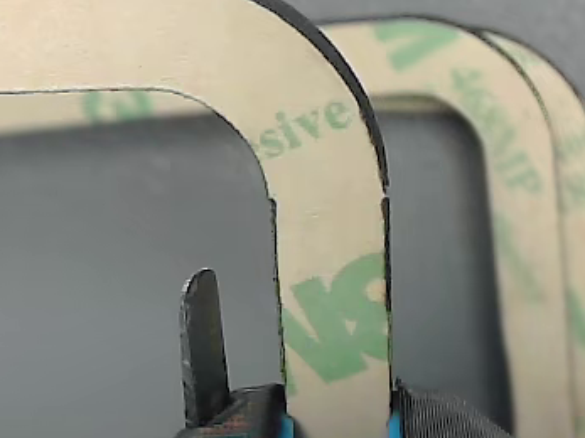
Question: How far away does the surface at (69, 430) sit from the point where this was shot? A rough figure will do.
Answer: 9 in.

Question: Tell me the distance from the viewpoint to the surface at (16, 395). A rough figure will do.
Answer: 9 in.

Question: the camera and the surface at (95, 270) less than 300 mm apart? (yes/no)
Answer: Yes.

